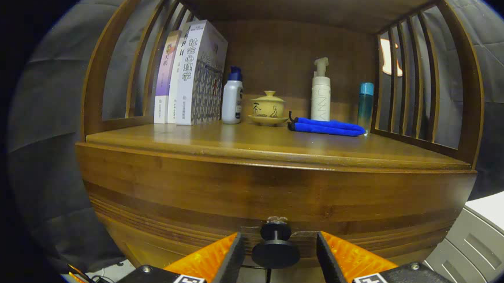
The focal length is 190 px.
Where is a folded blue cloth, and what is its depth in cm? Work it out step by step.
Position in the image: (328, 127)
Edges: (290, 120), (362, 134)
Size in the image = sqrt((362 - 290)^2 + (134 - 120)^2) = 73 px
Physical size: about 14.1 cm
Distance from the camera = focal length * physical size / size in the image = 190 * 14.1 / 73 = 36.7 cm
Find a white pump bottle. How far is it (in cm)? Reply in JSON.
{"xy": [320, 94], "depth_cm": 39.2}
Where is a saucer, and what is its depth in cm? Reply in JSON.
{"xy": [268, 121], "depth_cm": 37.7}
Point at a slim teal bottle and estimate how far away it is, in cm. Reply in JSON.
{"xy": [366, 102], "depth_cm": 38.9}
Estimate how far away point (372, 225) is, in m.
0.163
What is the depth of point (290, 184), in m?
0.149
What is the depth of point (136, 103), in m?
0.261
